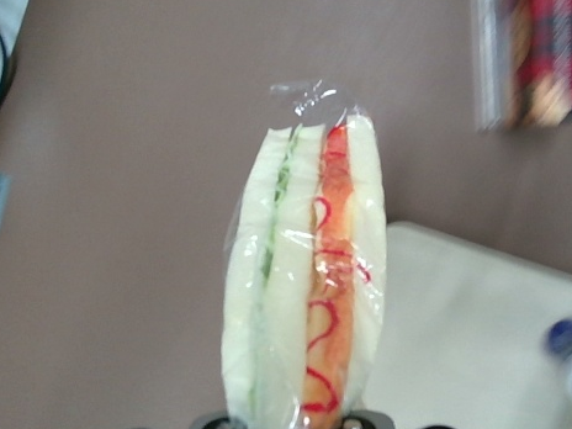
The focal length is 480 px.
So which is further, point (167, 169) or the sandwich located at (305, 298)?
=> point (167, 169)
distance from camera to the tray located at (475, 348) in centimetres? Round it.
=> 46
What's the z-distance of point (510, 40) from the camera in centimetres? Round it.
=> 37
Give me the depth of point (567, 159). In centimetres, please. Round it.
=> 42
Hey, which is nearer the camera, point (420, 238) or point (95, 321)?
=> point (420, 238)
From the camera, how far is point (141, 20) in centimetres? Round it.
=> 49
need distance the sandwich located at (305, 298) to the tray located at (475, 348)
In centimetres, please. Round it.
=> 39
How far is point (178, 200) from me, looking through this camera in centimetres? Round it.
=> 51
